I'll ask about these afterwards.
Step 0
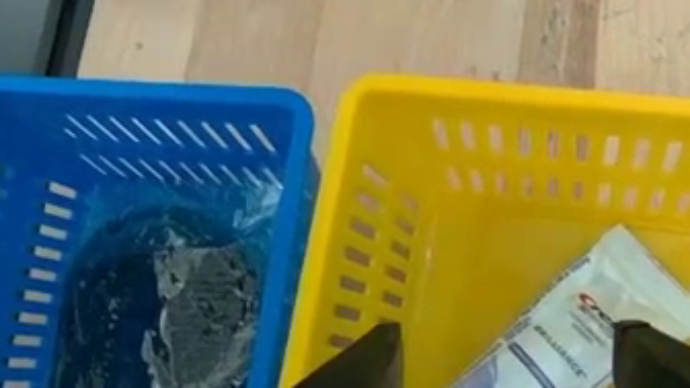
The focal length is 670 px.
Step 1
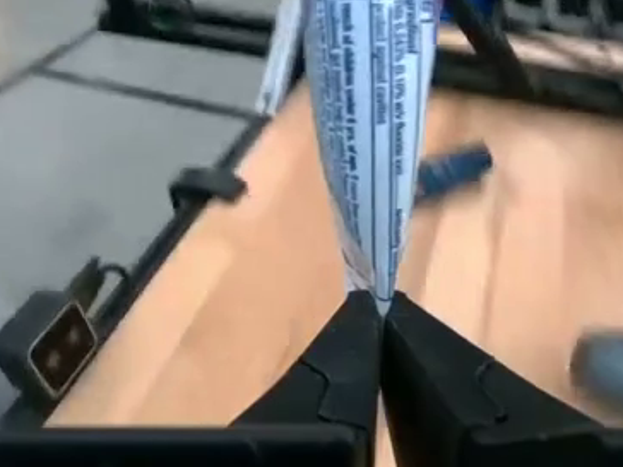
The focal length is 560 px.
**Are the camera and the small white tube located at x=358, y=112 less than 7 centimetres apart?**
no

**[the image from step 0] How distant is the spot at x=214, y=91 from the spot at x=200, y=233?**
~4.6 centimetres

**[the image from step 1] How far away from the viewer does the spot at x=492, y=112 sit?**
~56.1 centimetres

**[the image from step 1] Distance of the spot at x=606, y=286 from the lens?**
~39.2 centimetres

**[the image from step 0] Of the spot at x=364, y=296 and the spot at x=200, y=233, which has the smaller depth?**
the spot at x=364, y=296

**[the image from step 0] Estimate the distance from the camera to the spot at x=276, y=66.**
~23.5 centimetres

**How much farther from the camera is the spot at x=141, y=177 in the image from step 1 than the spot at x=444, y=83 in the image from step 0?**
166.6 centimetres

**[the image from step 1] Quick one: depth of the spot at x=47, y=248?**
~157.4 centimetres

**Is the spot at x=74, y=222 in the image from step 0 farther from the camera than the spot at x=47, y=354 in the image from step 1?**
no

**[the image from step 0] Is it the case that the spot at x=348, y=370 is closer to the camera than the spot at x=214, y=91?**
yes

